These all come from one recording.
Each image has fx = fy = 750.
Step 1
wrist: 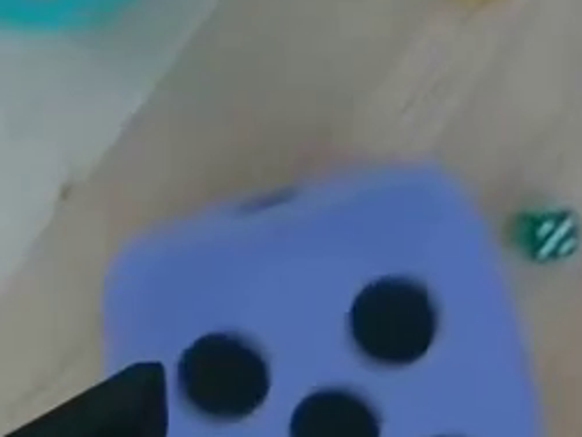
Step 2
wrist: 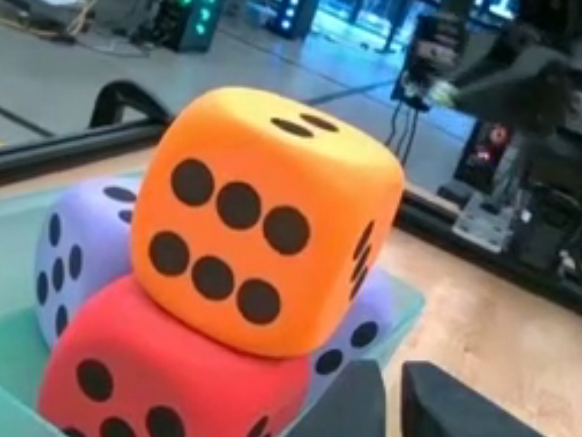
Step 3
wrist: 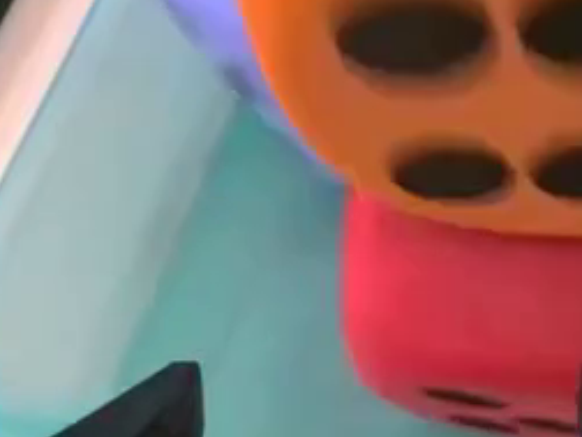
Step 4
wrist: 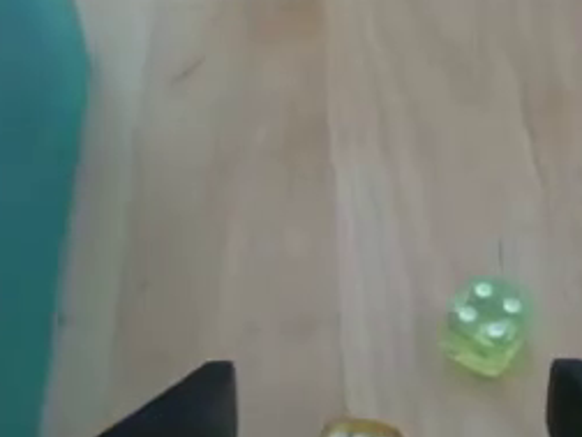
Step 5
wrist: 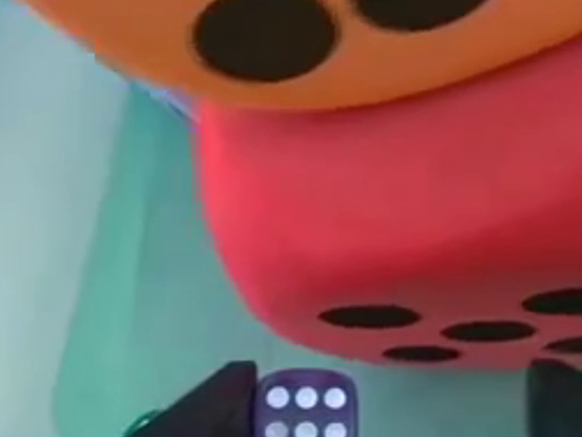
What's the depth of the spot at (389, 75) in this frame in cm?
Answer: around 9.0 cm
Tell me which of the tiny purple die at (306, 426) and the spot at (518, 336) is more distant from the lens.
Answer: the spot at (518, 336)
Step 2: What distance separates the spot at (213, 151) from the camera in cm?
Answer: around 25.8 cm
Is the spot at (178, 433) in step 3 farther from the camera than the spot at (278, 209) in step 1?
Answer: nope
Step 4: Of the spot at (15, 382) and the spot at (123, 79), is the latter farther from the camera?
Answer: yep
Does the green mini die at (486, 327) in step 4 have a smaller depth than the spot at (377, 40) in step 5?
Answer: nope
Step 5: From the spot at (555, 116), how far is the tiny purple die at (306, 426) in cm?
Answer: around 5.1 cm
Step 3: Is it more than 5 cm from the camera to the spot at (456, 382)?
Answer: yep
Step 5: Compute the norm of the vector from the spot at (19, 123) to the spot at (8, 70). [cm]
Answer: around 2.5 cm
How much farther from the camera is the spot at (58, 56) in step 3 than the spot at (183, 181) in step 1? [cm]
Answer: 9.2 cm
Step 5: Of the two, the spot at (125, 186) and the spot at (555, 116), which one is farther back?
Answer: the spot at (125, 186)
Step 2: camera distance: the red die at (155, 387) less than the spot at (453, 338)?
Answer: yep
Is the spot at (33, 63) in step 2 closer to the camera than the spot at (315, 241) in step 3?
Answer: nope
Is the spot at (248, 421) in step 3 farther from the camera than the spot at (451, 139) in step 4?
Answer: yep
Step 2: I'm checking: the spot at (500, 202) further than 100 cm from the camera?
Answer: nope
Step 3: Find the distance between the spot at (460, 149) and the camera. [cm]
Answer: around 9.0 cm
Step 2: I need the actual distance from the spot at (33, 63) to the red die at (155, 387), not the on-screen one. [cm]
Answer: around 370.4 cm
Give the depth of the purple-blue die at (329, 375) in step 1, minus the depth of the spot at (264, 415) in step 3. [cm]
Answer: -7.8 cm
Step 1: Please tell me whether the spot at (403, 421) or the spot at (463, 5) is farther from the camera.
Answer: the spot at (463, 5)
